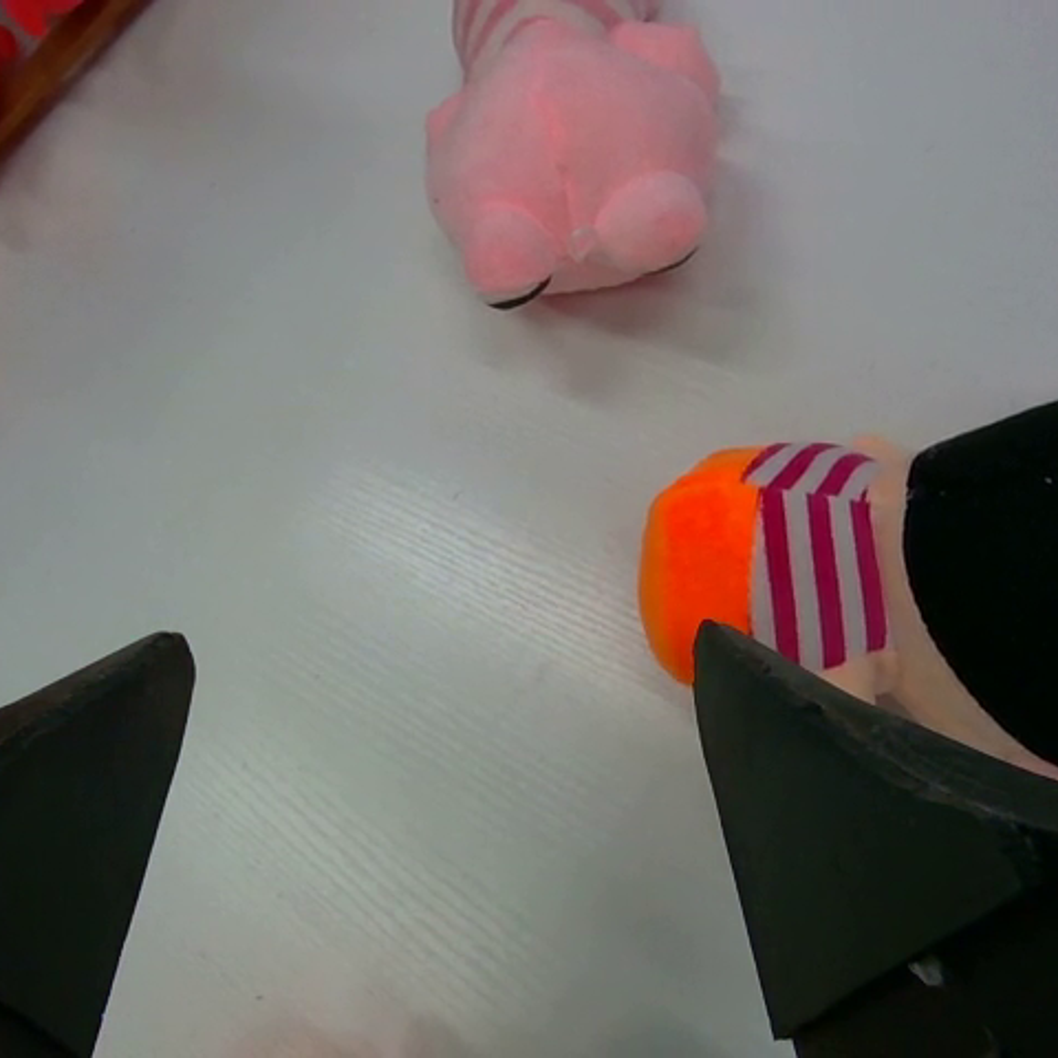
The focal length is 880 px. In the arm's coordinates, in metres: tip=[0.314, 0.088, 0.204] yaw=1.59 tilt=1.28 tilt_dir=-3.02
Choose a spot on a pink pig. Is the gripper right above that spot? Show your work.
Pink pig: at (569, 155)
Where the gripper would land: (630, 772)
Gap right in the picture: about 0.011 m, after correcting for the viewing angle (in raw pixels, the point is left of the landing spot)
Gap up in the picture: about 0.198 m
Picture right, in the arm's axes = (cos(yaw), sin(yaw)) = (cos(1.59), sin(1.59)) = (-0.019, 1.000)
Picture up, in the arm's axes = (-sin(yaw), cos(yaw)) = (-1.000, -0.019)
Move = gap right * picture right + gap up * picture up = 0.011 * (-0.019, 1.000) + 0.198 * (-1.000, -0.019) = (-0.198, 0.007) m
Target = tip + move = (0.314, 0.088) + (-0.198, 0.007) = (0.116, 0.095) m
Distance to move = sqrt((-0.198)^2 + 0.007^2) = 0.198 m
Lined up (within 0.02 m)? 0.198 >= 0.02, so no
